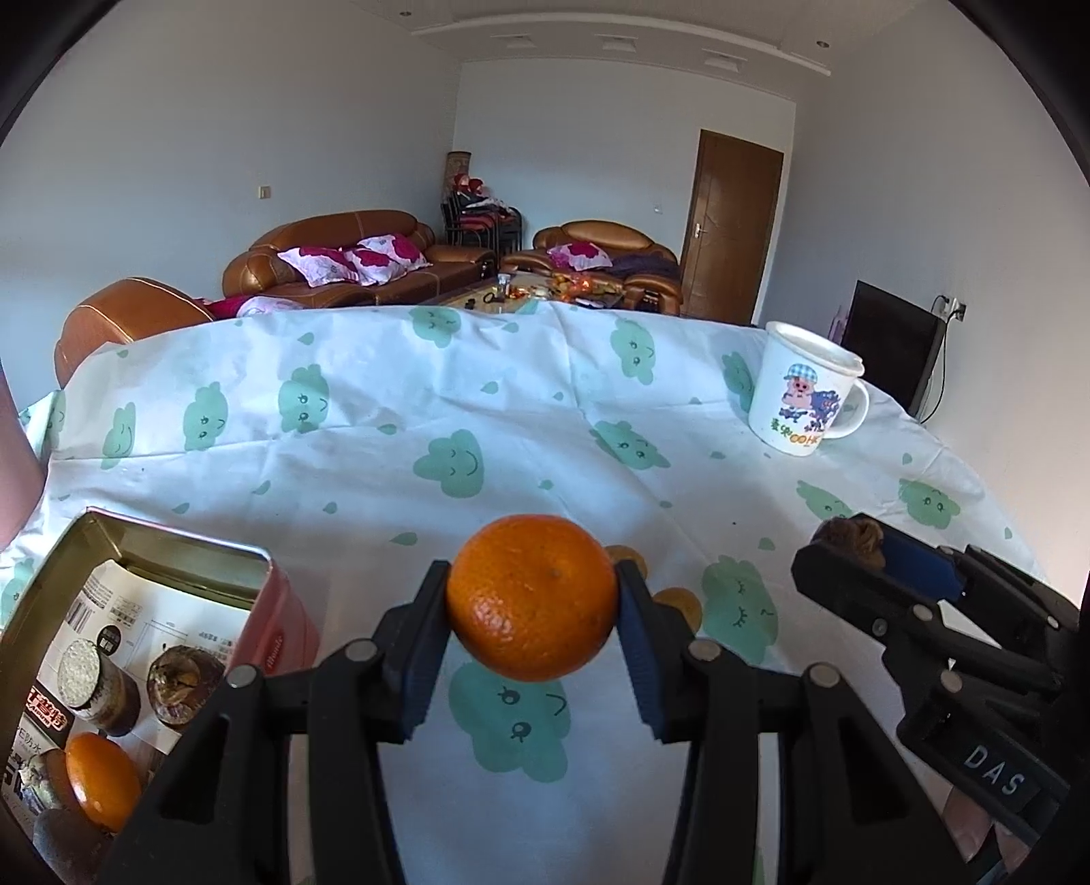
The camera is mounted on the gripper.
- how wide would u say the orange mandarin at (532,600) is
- 4.3 centimeters
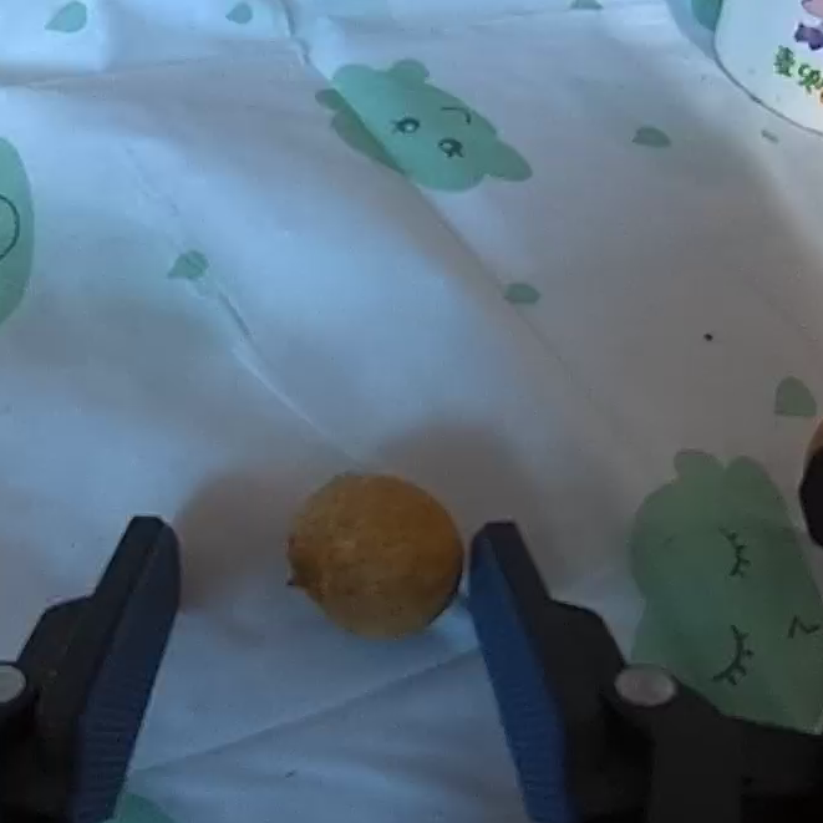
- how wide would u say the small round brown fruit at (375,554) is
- 2.6 centimeters
